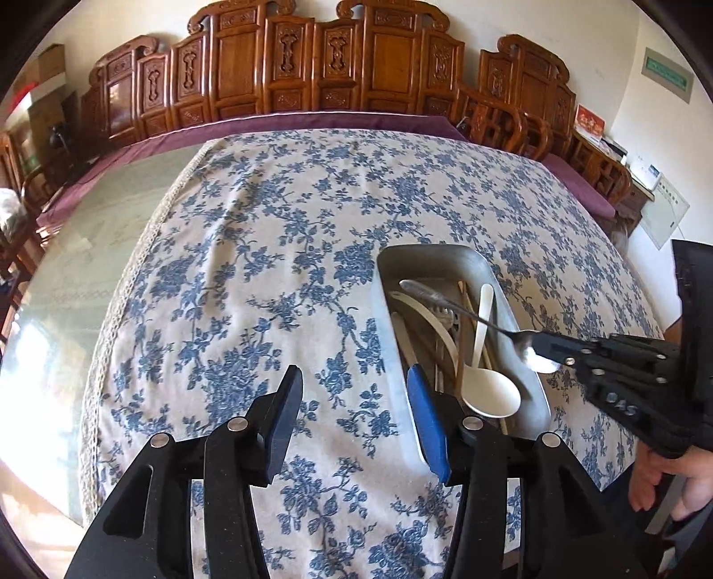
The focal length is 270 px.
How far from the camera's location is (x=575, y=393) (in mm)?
235

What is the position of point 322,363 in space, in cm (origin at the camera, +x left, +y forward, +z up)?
(3.1, 24.4, -5.5)

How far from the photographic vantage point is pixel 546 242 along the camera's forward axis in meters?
0.390

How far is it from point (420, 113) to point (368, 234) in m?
1.111

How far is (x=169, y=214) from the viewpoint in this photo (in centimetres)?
35.8

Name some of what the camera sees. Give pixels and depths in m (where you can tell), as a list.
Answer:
- metal spoon [446, 303]
- flowered tablecloth [268, 267]: 0.304 m
- white spoon [488, 394]: 0.206 m
- steel tray [446, 252]: 0.278 m
- glass-topped table [89, 250]

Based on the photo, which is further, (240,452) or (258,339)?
(258,339)

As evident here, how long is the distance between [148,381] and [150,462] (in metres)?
0.216

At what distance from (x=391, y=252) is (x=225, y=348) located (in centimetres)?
18.8

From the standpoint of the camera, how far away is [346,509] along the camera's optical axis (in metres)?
0.172

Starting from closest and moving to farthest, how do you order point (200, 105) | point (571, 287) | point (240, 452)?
point (240, 452)
point (571, 287)
point (200, 105)

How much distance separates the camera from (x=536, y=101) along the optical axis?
0.942 metres

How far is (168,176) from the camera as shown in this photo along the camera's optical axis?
43.3 cm

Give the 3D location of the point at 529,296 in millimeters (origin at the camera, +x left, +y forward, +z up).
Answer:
(-231, 313, 8)

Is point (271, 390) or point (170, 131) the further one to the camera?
point (170, 131)

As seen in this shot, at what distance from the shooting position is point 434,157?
20.39 inches

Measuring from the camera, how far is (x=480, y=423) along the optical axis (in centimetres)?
7.4

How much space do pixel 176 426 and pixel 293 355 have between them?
5.29 inches
